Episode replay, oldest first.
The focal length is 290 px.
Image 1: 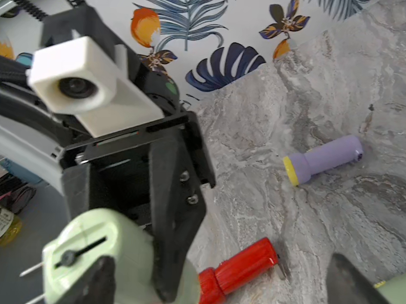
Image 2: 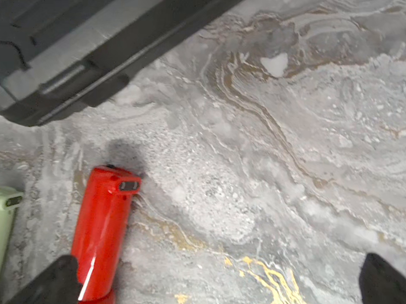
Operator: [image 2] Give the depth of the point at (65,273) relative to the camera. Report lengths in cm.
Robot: I'd say 9.2 centimetres.
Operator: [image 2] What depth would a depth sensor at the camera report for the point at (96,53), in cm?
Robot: Maybe 19.1 centimetres.
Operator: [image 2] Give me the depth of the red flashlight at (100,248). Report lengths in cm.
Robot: Estimated at 23.0 centimetres.
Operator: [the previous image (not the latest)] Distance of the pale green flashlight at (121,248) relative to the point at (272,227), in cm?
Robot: Straight line: 36.6 centimetres.
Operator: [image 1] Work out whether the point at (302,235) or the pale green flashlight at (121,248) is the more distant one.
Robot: The point at (302,235) is the more distant one.
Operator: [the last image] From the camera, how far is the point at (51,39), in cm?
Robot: Roughly 18.8 centimetres from the viewpoint.
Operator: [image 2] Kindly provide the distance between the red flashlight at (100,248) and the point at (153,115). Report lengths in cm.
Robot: About 10.2 centimetres.
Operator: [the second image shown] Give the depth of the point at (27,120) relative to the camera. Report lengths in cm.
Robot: The point at (27,120) sits about 22.7 centimetres away.
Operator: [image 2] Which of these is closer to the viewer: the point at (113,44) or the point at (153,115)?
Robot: The point at (113,44), by the look of it.
